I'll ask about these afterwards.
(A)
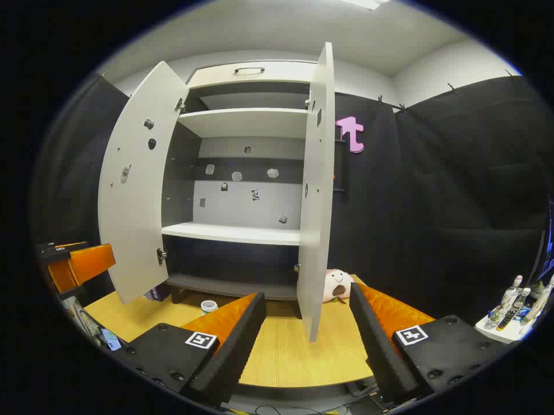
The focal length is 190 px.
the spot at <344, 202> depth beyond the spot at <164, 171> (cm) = 46.3
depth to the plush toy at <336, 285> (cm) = 69.5
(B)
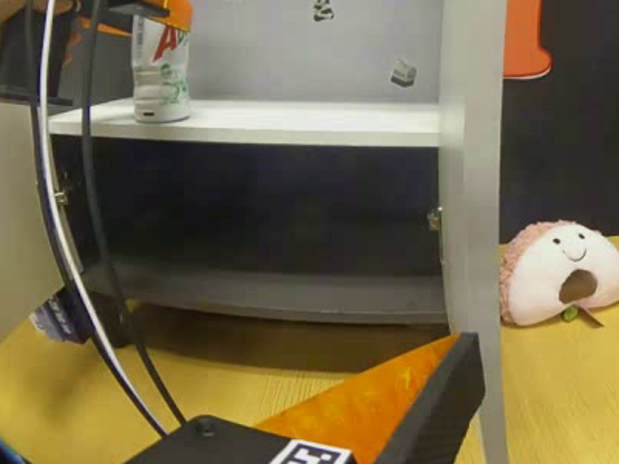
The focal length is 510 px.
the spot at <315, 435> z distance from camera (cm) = 11.2
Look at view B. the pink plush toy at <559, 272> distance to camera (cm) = 63.7
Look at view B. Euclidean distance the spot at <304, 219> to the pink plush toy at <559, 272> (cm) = 41.5
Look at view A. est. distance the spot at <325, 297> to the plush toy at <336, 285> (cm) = 7.6
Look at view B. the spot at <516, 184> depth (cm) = 90.6
